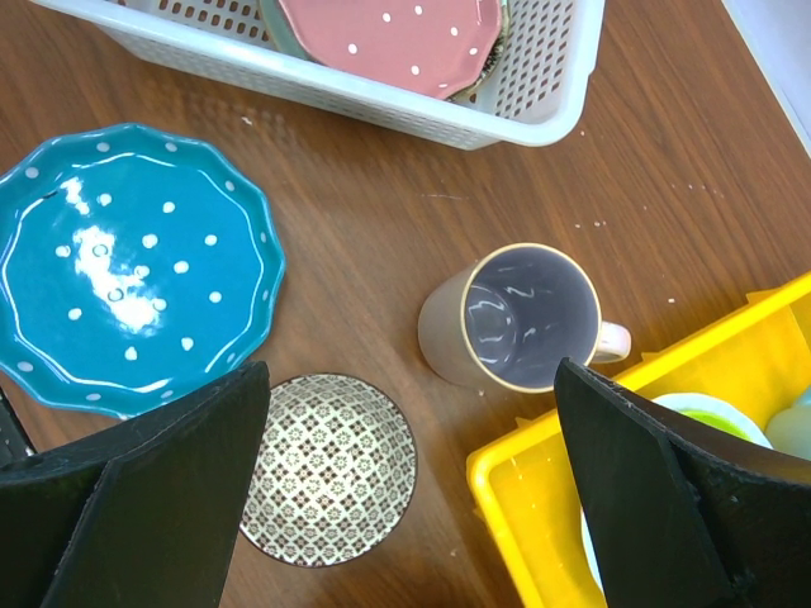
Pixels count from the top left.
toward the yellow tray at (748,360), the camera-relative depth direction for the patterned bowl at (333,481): farther
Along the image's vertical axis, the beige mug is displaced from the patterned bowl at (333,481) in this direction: up.
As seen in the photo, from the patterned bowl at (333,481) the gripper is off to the right.
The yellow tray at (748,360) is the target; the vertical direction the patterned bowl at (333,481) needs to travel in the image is up.
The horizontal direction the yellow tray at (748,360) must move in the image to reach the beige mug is left.
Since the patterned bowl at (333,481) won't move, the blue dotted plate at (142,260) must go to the right in the image to meet it.
